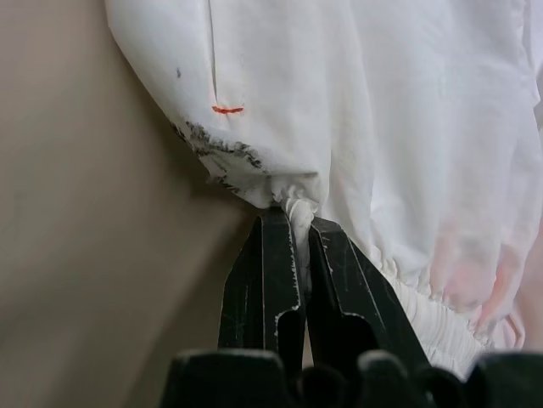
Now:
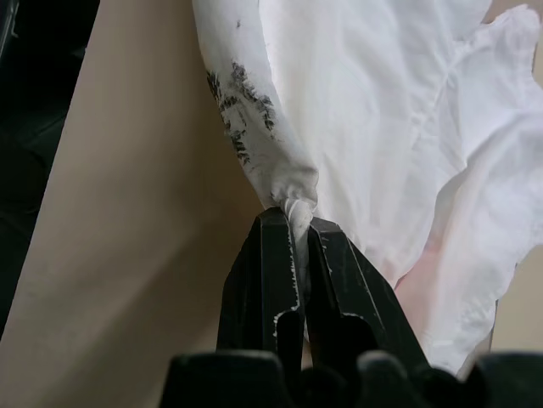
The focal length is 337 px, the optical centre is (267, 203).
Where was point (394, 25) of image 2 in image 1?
out of view
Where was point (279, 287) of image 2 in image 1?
on the gripper
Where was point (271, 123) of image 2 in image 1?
moved
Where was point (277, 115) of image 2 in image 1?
moved
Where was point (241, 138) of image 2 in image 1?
moved
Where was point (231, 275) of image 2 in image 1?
on the gripper
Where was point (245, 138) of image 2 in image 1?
moved
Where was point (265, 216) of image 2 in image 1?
on the gripper
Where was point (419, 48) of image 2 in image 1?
out of view
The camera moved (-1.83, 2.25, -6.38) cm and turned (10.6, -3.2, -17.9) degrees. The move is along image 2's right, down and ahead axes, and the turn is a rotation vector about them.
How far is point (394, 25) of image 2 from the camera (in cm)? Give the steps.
Same point in image 1: out of view, so can't triangulate
Depth ≈ 16.7 cm
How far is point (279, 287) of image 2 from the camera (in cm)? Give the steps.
Same point in image 1: it moves with the camera, so can't triangulate
Depth ≈ 6.3 cm
